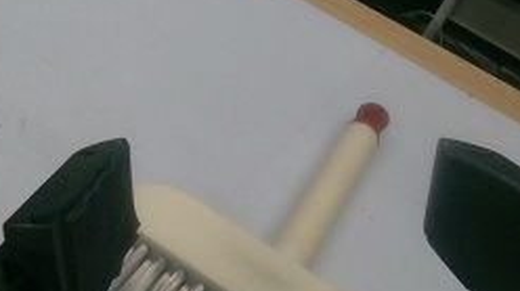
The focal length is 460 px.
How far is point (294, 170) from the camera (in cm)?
27.1
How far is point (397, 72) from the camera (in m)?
0.374
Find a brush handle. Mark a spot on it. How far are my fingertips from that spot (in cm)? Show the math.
Where the fingertips would meet: at (280, 181), depth ≈ 11.2 cm
Brush handle: at (311, 220), depth ≈ 24.5 cm
Ahead = object depth − fingertip depth = 24.5 − 11.2 = 13.3 cm
Right of the fingertips ≈ 2.7 cm
Down from the fingertips ≈ 2.9 cm
Straight-line distance = √(ahead² + right² + down²) = √(13.3² + 2.7² + 2.9²) = 13.9 cm
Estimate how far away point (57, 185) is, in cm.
7.8
